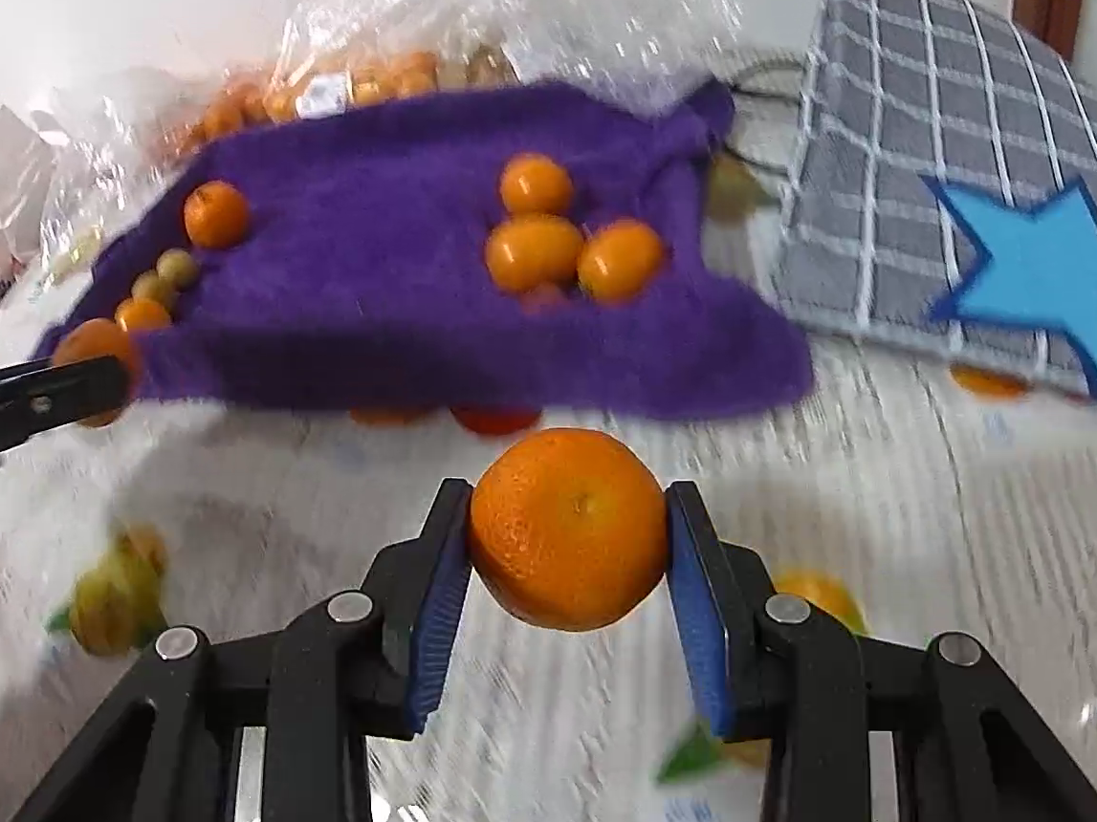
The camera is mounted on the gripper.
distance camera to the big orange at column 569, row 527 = 4 in
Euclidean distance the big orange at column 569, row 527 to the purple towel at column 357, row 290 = 8 in
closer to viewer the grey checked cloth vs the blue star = the blue star
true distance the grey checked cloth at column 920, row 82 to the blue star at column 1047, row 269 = 6 in
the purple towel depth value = 11 in
